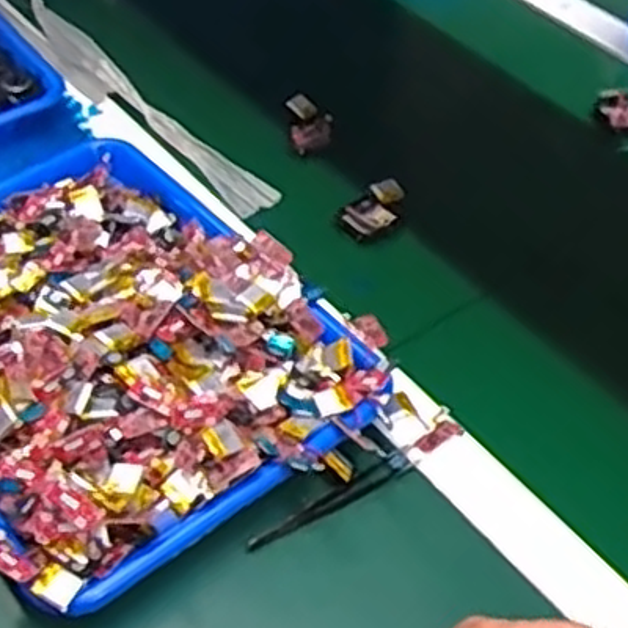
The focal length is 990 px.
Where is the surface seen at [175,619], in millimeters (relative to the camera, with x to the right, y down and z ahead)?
(-75, 165, 526)

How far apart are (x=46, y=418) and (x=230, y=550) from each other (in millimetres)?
126

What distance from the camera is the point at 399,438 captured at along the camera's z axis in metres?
0.593

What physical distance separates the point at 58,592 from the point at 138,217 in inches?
11.64

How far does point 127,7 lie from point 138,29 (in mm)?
35

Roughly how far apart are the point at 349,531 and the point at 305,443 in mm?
55

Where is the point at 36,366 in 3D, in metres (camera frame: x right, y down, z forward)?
(-0.158, 0.030, 0.559)

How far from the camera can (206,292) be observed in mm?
620

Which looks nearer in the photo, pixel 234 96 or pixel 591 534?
pixel 591 534

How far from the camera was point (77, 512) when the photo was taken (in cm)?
49.6

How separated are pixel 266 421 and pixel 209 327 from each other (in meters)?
0.068

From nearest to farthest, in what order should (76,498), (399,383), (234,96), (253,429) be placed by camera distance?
(76,498) → (253,429) → (399,383) → (234,96)

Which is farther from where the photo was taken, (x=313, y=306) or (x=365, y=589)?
(x=313, y=306)

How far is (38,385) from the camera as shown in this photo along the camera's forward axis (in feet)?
1.812

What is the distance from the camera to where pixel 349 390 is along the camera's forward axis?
1.910ft

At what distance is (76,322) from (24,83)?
290mm

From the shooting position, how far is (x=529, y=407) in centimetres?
61.6

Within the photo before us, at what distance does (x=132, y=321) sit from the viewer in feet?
1.919

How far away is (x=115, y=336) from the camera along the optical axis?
576 mm

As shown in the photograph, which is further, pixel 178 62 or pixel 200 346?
pixel 178 62

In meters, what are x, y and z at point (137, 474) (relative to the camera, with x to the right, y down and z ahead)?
(-0.093, 0.085, 0.517)

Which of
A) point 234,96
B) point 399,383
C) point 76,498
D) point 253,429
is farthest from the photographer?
point 234,96

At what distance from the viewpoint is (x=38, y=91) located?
78.7cm
